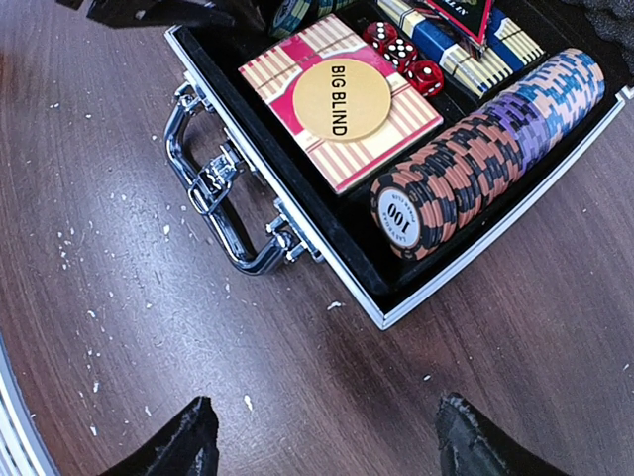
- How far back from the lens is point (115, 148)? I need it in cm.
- 18.9 centimeters
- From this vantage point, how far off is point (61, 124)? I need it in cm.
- 19.9 centimeters
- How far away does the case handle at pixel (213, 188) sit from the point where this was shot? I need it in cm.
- 15.6 centimeters
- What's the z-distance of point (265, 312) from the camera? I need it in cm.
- 16.5 centimeters
